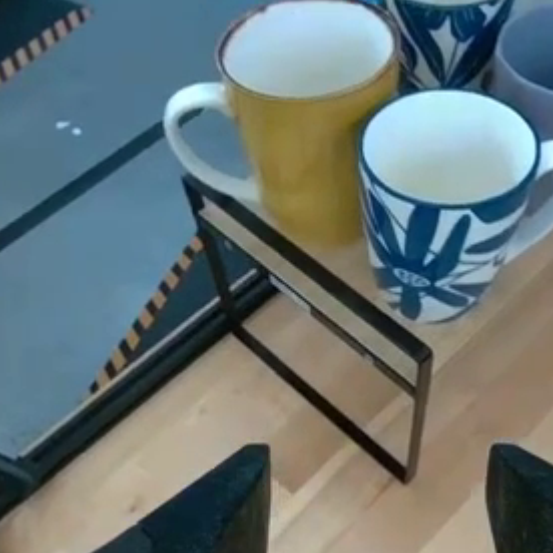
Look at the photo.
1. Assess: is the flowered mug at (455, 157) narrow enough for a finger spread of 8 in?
Yes.
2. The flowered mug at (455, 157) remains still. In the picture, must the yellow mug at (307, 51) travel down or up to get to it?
Down.
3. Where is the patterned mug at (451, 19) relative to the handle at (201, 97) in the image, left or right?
Right.
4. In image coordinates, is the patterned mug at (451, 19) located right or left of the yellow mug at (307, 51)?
Right.
